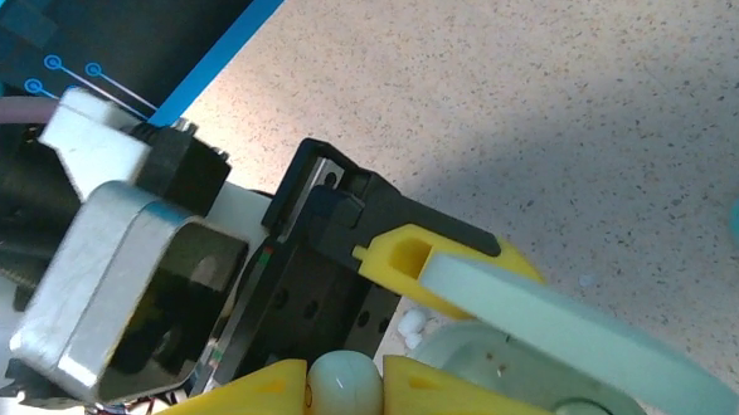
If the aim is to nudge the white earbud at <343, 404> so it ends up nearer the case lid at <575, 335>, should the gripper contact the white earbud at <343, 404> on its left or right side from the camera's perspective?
left
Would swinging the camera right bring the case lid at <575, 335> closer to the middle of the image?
yes
